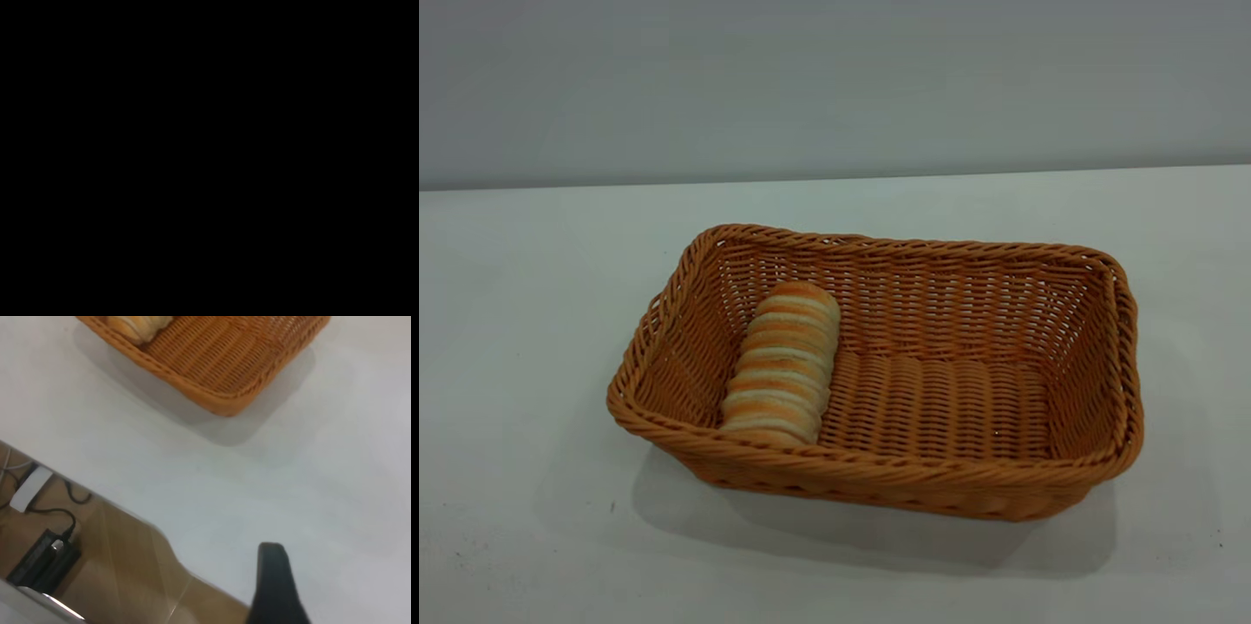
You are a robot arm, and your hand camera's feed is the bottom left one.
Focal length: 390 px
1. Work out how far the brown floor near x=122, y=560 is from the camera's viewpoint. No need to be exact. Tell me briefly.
Roughly 130 cm.
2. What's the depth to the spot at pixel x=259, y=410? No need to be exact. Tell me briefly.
Depth: 50 cm.
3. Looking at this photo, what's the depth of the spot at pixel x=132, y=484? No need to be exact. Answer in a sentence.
That's 46 cm.
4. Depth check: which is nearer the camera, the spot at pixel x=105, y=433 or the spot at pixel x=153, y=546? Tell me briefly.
The spot at pixel x=105, y=433, by the look of it.
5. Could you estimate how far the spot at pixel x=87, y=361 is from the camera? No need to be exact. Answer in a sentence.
I'd say 53 cm.
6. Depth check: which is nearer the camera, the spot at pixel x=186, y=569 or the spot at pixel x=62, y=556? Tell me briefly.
Should be the spot at pixel x=186, y=569.
